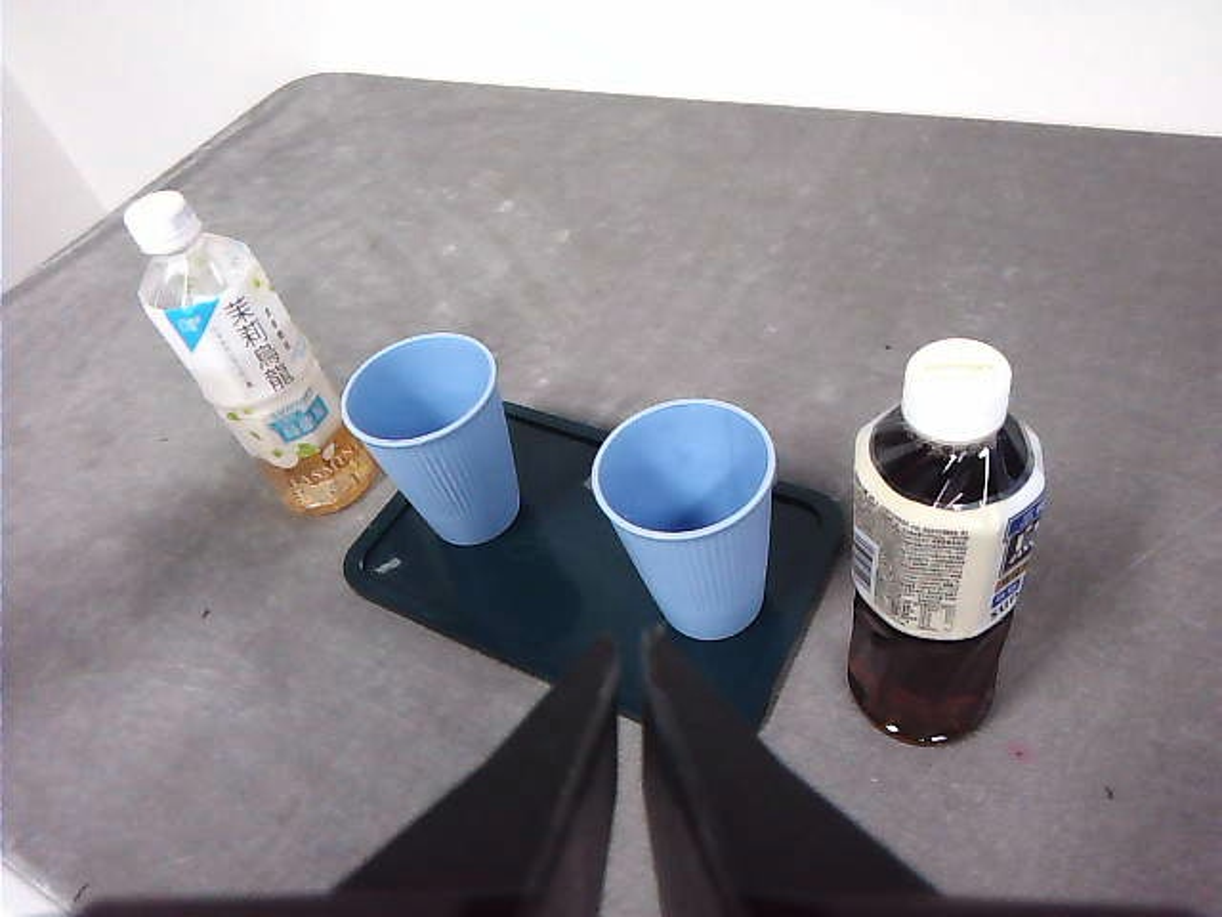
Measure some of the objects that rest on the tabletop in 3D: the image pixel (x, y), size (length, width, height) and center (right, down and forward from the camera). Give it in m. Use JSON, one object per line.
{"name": "dark bottle with white cap", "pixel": [949, 497], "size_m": [0.056, 0.047, 0.206], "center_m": [0.122, 0.049, 0.330]}

